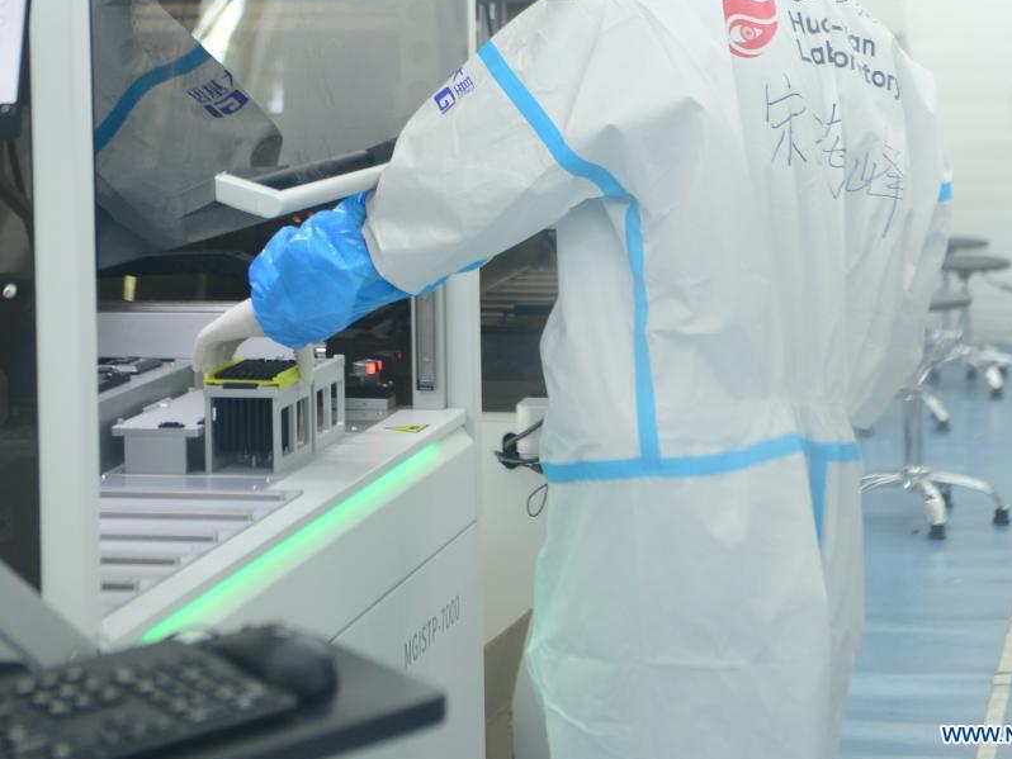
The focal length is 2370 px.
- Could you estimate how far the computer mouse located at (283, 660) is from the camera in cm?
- 171 centimeters
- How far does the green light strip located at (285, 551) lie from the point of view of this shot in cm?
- 230 centimeters
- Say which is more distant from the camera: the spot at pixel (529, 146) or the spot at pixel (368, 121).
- the spot at pixel (368, 121)
